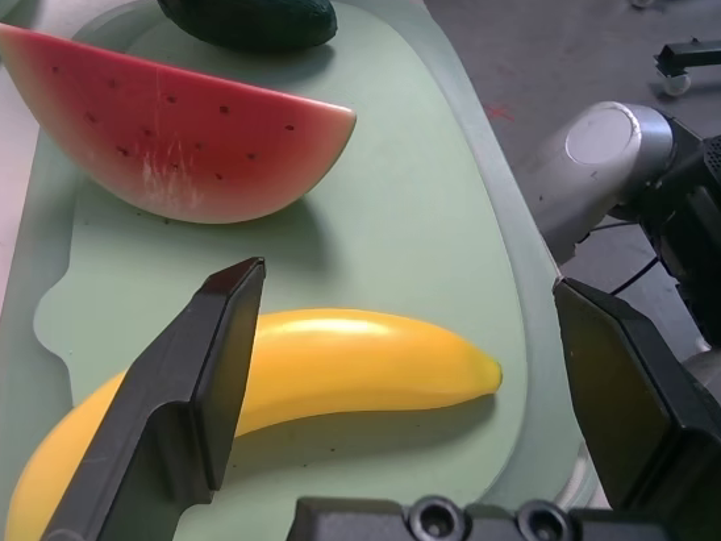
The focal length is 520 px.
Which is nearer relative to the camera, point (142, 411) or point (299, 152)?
point (142, 411)

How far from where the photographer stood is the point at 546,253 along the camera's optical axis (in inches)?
9.25

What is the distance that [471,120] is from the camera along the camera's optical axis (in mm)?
277

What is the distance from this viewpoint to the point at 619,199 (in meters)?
0.447

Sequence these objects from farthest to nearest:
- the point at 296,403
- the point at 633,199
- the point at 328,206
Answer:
the point at 633,199
the point at 328,206
the point at 296,403

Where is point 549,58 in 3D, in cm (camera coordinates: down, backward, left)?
(-62.4, -150.3, -55.5)

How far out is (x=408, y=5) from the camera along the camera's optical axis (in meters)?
0.324

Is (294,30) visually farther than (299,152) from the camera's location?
Yes

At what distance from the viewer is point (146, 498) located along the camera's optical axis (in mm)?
75

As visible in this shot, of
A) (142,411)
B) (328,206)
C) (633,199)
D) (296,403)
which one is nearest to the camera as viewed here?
(142,411)

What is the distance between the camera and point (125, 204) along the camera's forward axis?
0.236 meters

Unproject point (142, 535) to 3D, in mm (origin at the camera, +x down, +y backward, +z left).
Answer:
(37, -74, 31)

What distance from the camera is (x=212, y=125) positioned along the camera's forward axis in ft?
0.625

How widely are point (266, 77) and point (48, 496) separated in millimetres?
222

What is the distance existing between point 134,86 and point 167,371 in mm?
141

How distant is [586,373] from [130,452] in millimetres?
86

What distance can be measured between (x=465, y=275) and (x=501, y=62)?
1.456 meters

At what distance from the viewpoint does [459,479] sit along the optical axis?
18.1 centimetres

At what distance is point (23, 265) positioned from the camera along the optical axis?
0.718ft

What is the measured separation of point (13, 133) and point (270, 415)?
0.661ft

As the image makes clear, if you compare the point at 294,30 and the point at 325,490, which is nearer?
the point at 325,490

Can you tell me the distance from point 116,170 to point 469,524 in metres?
0.196

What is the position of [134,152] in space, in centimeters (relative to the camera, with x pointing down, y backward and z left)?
(-4.6, -20.1, 8.7)
